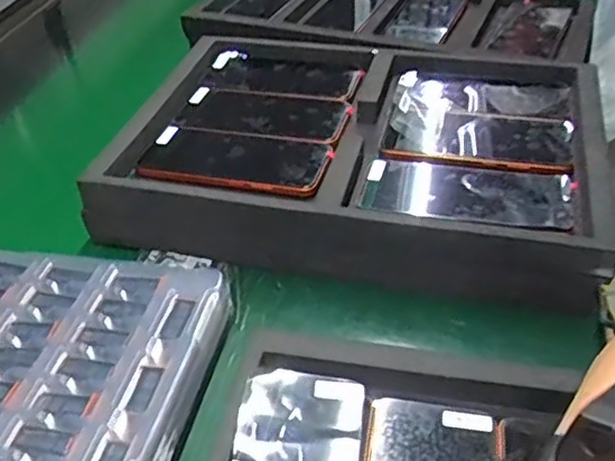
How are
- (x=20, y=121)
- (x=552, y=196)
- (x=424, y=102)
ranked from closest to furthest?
(x=552, y=196) < (x=424, y=102) < (x=20, y=121)

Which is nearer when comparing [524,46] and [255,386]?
[255,386]

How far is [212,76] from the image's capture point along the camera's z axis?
0.734 meters

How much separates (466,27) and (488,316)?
431 mm

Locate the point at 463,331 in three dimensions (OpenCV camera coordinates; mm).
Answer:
(119, 78, 509)

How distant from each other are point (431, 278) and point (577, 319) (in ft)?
0.374

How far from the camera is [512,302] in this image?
1.710 feet

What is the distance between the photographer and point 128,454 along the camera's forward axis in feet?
1.256

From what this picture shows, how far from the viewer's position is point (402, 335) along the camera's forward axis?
20.10 inches

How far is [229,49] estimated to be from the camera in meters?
0.777

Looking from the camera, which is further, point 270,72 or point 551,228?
point 270,72

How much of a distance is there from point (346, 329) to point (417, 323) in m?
0.055

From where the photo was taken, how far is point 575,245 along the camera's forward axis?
0.477 metres

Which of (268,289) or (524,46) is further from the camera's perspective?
(524,46)

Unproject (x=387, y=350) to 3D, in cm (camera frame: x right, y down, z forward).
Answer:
(5.4, 8.1, 44.9)

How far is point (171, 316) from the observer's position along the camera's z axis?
48.0 cm

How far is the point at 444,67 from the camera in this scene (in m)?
0.719

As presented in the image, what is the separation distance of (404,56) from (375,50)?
0.036 meters

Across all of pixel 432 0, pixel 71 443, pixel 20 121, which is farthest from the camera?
pixel 20 121

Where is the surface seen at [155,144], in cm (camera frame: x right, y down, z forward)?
(-14.5, -8.2, 63.2)

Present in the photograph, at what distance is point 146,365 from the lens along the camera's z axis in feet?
1.453

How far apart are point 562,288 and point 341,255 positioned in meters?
0.171
